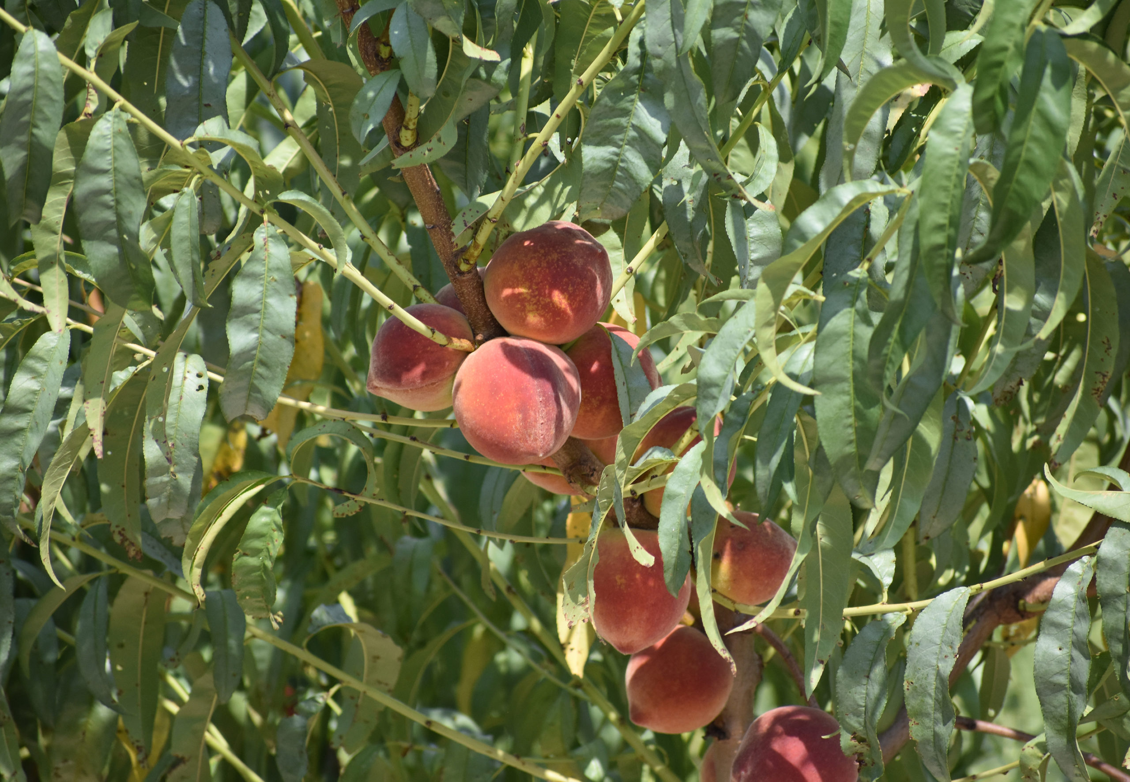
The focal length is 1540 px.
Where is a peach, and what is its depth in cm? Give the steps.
Pixel: (549, 282)
Edges: (487, 299), (610, 265)
Size in the image = sqrt((610 - 487)**2 + (299 - 265)**2) = 128 px
Actual size ~ 7.6 cm
Distance = focal length * actual size / size in the image = 1540 * 7.6 / 128 = 91.4 cm
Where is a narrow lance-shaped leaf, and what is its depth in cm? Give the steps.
Pixel: (825, 586)
Edges: (809, 694), (838, 489)
Size in the image = sqrt((838 - 809)**2 + (694 - 489)**2) = 207 px
Actual size ~ 10.9 cm
Distance = focal length * actual size / size in the image = 1540 * 10.9 / 207 = 81.1 cm
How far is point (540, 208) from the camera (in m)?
0.97
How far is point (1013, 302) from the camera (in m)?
0.69
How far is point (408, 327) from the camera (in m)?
0.94
